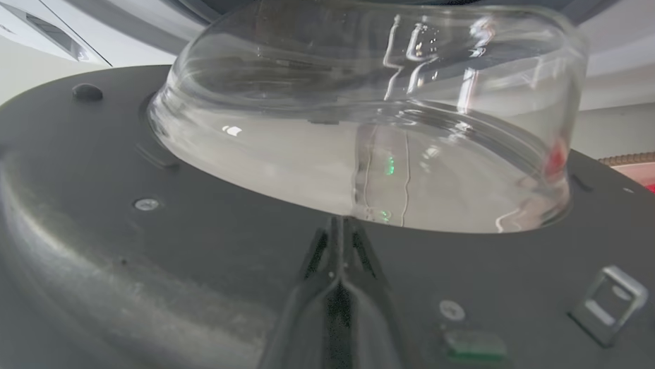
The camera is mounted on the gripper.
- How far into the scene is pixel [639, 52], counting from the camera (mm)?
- 285 mm.
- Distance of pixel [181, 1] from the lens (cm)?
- 29 cm.
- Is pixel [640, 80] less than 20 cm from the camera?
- No.
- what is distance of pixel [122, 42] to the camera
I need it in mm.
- 362 mm.
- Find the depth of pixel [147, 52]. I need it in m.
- 0.39 m.
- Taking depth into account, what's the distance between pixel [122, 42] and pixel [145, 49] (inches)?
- 1 in.
